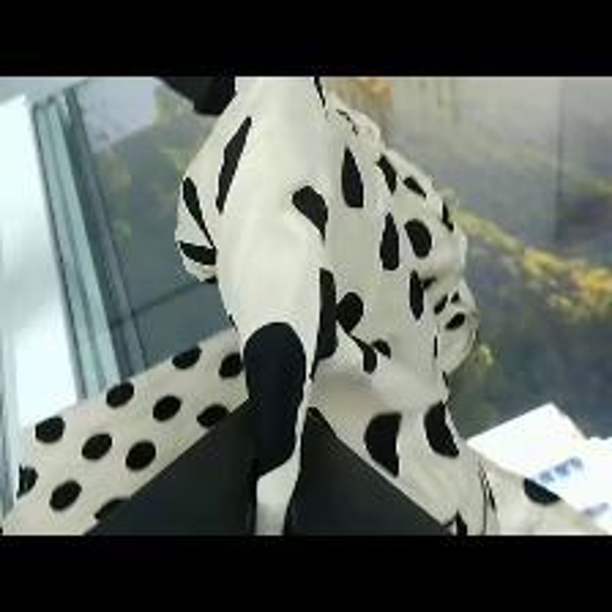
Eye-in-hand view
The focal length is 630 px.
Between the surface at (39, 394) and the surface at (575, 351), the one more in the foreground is the surface at (575, 351).
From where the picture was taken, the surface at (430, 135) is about 67.8cm away.
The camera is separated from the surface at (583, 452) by 43.9cm.
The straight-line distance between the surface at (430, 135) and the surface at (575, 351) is 30.9cm.
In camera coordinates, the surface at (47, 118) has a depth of 96.8cm.
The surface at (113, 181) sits 81.2cm from the camera.
